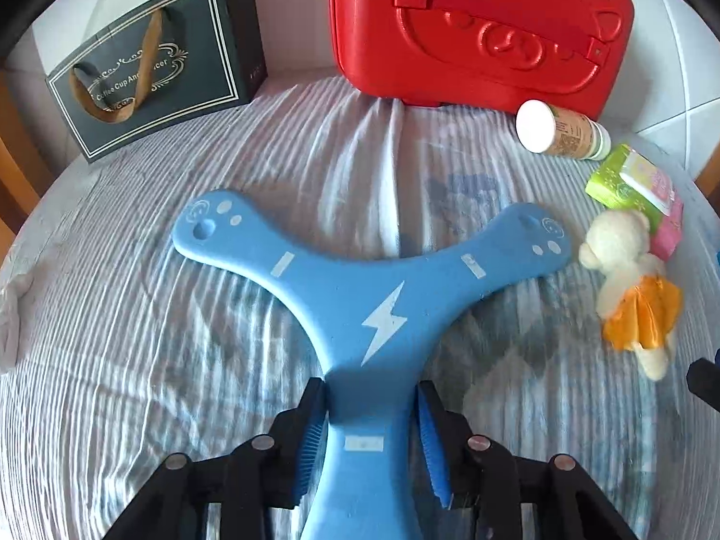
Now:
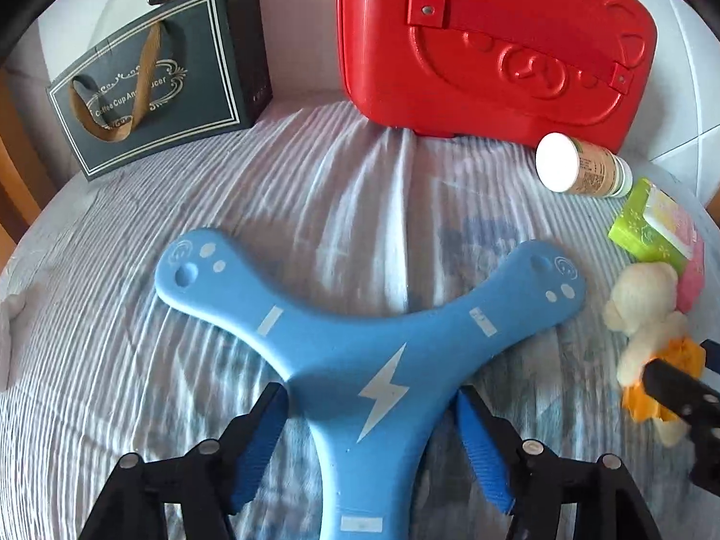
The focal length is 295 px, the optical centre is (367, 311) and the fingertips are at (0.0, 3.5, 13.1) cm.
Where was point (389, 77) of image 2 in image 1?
[378, 52]
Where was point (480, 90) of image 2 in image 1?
[462, 62]
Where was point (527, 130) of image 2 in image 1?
[507, 98]
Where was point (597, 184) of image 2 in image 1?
[574, 145]
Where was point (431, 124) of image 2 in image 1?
[418, 94]
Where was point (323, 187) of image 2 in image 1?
[322, 150]
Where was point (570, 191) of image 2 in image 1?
[548, 152]
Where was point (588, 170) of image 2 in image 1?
[564, 132]
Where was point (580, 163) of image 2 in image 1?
[556, 126]
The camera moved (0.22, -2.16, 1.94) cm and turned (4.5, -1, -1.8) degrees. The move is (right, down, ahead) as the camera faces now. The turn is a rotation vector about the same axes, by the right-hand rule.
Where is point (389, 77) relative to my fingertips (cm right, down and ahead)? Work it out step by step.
Same point in image 1: (378, 52)
Lens distortion: too large to triangulate
Depth by eye ≈ 16.3 cm
Right of the camera ≈ 1.6 cm
Down from the camera ≈ -16.9 cm
From the fingertips = (right, down, depth) − fingertips = (1.6, -16.9, 16.3) − (0.0, 3.5, 13.1) = (1.6, -20.4, 3.2) cm
Between the fingers? no
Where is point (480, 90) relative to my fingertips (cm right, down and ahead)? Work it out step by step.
Same point in image 1: (462, 62)
Lens distortion: too large to triangulate
Depth by eye ≈ 16.3 cm
Right of the camera ≈ 8.5 cm
Down from the camera ≈ -16.7 cm
From the fingertips = (right, down, depth) − fingertips = (8.5, -16.7, 16.3) − (0.0, 3.5, 13.1) = (8.5, -20.2, 3.2) cm
Between the fingers? no
